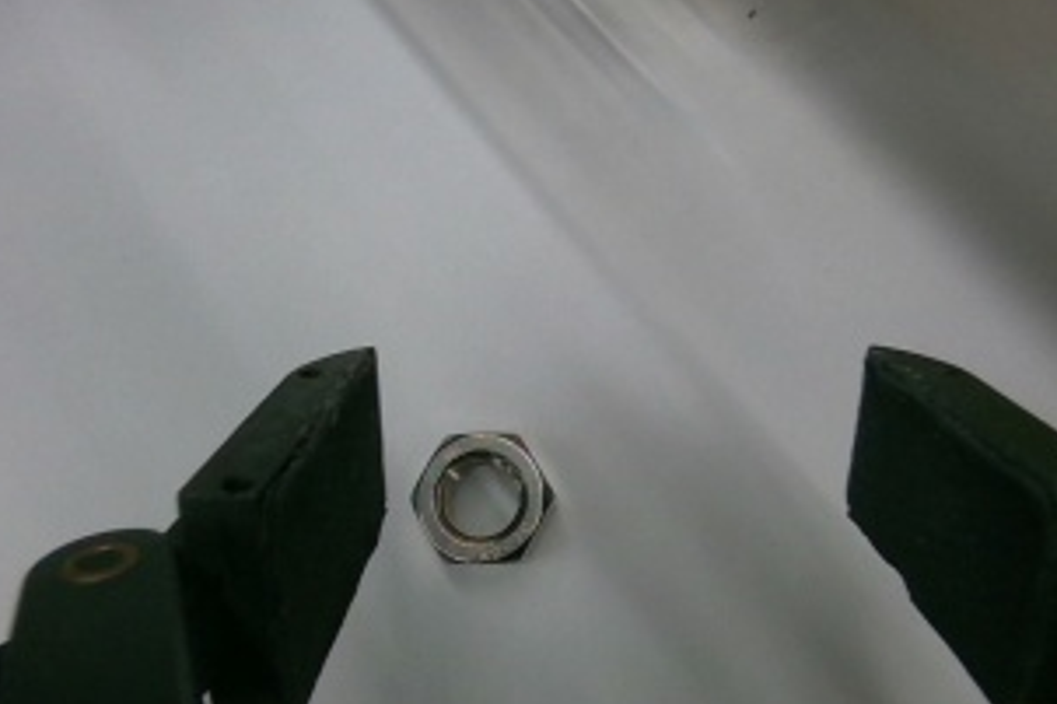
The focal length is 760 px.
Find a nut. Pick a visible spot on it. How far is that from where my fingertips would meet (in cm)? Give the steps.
Where the fingertips would meet: at (614, 408), depth: about 11.2 cm
Nut: at (498, 450), depth: about 13.4 cm
Ahead = object depth - fingertip depth = 13.4 - 11.2 = 2.2 cm
Right of the fingertips: about -1.9 cm
Down from the fingertips: about 0.9 cm
Straight-line distance = sqrt(ahead^2 + right^2 + down^2) = sqrt(2.2^2 + (-1.9)^2 + 0.9^2) = 3.0 cm
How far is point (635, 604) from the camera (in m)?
0.128
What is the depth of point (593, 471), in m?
0.135
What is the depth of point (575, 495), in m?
0.134
